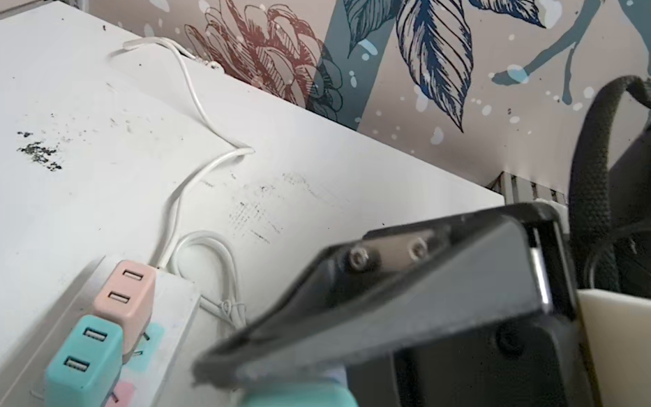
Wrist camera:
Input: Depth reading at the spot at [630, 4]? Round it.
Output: Estimated at 0.54 metres.
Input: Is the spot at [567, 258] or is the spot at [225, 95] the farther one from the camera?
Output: I'd go with the spot at [225, 95].
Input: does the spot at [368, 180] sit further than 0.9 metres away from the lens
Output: no
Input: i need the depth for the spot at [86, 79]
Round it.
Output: About 0.55 metres.
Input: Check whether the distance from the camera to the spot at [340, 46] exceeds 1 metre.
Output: no
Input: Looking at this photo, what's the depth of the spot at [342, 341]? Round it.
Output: Roughly 0.09 metres.
